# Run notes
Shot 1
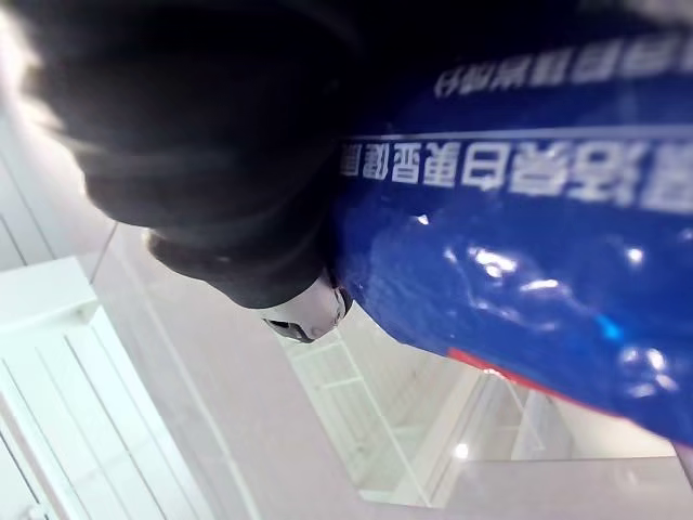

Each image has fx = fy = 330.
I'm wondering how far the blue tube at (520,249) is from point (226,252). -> roughly 0.056 m
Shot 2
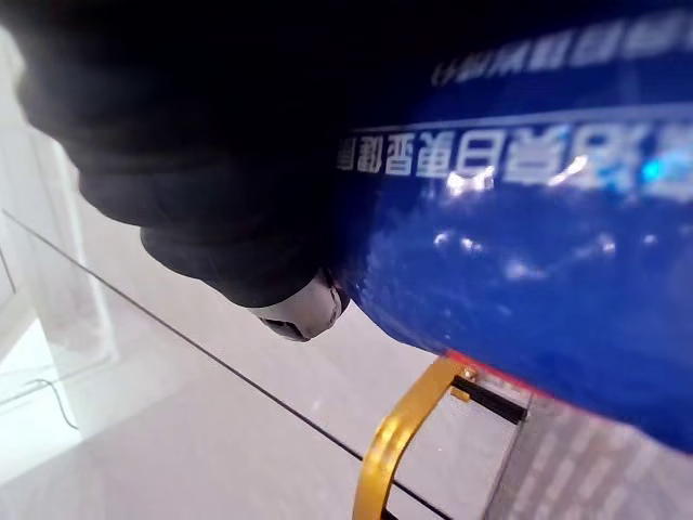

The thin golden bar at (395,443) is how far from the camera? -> roughly 0.157 m
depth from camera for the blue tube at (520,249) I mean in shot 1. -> roughly 0.053 m
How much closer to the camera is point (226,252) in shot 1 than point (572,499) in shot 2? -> 0.139 m
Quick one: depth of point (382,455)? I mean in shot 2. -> roughly 0.153 m
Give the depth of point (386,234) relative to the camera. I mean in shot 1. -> roughly 0.071 m
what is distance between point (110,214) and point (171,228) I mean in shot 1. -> roughly 0.010 m
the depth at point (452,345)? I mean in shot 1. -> roughly 0.068 m
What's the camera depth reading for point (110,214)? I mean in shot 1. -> roughly 0.060 m
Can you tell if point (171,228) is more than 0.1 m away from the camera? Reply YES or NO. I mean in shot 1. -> NO
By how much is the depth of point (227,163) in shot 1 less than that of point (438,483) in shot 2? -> 0.223 m
